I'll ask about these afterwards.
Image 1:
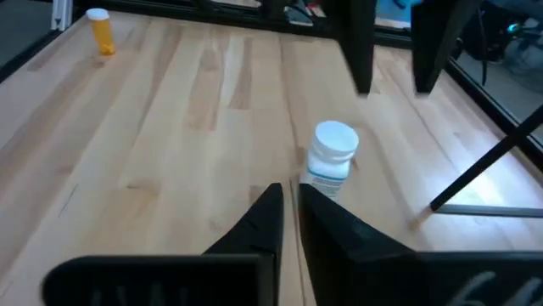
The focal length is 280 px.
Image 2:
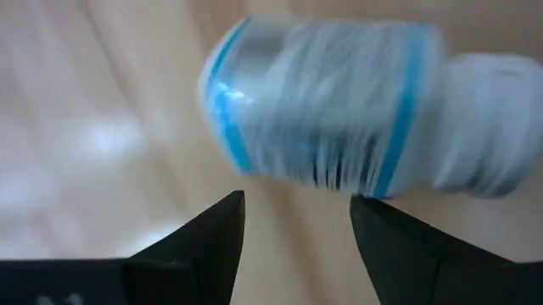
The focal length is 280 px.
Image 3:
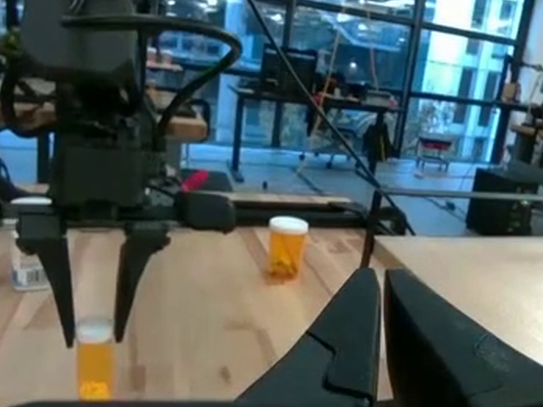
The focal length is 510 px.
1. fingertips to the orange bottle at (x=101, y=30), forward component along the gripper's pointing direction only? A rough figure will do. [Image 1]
344 mm from the fingertips.
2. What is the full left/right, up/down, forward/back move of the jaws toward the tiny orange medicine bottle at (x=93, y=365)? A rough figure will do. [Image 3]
Roughly 182 mm left, 163 mm down and 192 mm forward.
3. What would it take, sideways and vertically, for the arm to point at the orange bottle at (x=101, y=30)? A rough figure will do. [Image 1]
Jog 259 mm left and 83 mm up.
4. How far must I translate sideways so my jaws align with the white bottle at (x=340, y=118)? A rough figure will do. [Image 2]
Something like 8 mm right.
